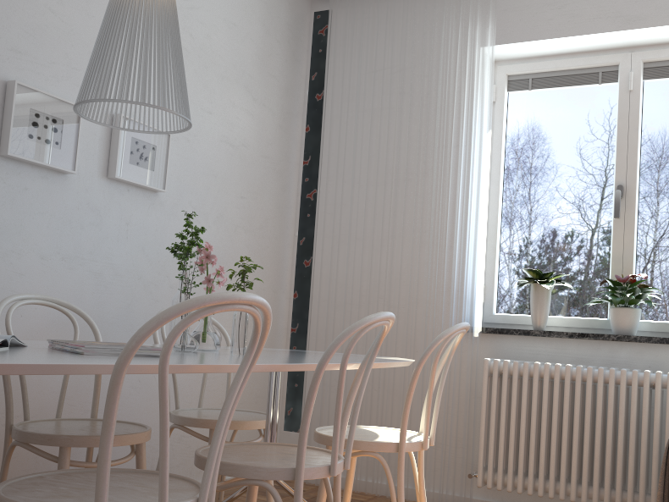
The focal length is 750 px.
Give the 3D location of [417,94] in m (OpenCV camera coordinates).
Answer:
(0.46, -0.86, 4.14)

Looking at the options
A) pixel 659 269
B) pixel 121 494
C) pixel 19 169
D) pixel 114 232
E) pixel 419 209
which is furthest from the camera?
pixel 419 209

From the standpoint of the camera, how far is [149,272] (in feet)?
11.3

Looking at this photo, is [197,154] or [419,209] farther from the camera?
[419,209]

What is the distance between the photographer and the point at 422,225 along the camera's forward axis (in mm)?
4009

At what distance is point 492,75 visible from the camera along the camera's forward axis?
394cm

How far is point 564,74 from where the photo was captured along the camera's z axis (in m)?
4.07

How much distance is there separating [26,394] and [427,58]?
273 cm

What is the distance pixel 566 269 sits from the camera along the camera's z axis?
12.9 feet

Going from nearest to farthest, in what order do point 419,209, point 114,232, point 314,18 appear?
point 114,232 < point 419,209 < point 314,18

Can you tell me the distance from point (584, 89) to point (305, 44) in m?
1.67

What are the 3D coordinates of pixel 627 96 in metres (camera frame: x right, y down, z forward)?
(1.53, -0.80, 3.87)

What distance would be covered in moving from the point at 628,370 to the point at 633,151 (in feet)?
3.86

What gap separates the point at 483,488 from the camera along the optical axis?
3.75m

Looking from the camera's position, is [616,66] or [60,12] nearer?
[60,12]

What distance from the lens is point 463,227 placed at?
3.91 meters

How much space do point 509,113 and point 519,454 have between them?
1.89 metres

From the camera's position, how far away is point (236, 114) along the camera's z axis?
4003mm

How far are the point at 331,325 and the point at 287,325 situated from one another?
337mm

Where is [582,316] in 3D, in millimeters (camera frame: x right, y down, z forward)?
(1300, 342, 3871)

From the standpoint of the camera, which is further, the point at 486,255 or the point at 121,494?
the point at 486,255

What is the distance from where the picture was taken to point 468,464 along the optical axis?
3719mm

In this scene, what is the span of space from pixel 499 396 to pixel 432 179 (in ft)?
4.00
